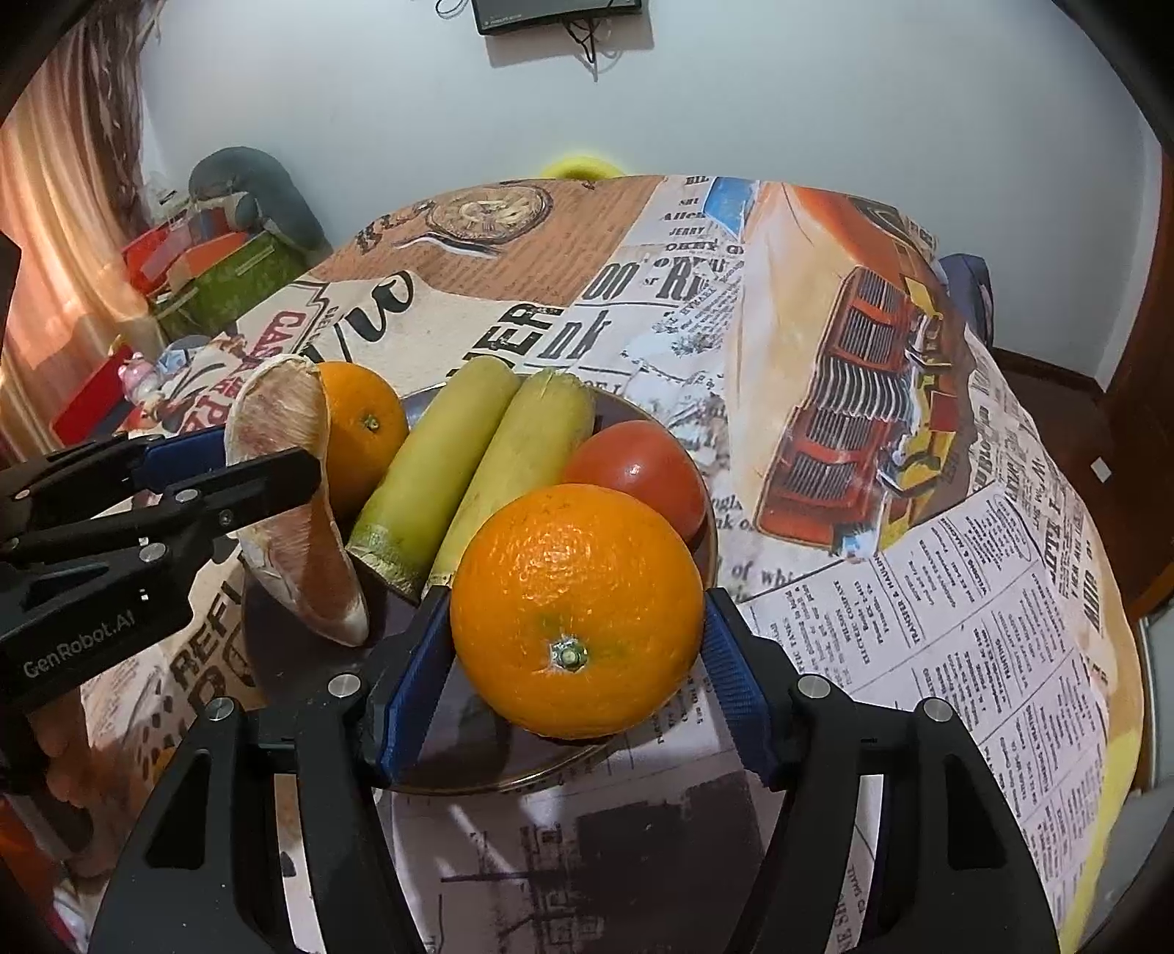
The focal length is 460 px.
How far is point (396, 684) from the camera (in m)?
0.075
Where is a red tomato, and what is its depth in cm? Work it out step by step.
Position in the image: (637, 459)
Opposite edges: (587, 441), (707, 499)
Apparent span = sqrt((707 - 587)**2 + (499 - 441)**2) = 133 px
Actual span ~ 4.3 cm
Distance from the camera = focal length * actual span / apparent span = 460 * 4.3 / 133 = 14.9 cm
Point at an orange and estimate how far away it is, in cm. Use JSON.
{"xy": [577, 614], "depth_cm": 9.1}
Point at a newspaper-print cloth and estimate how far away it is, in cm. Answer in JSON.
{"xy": [789, 329], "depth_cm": 23.3}
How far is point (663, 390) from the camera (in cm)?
22.6
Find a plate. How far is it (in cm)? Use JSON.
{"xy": [470, 753], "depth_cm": 11.5}
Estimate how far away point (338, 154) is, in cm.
96.5
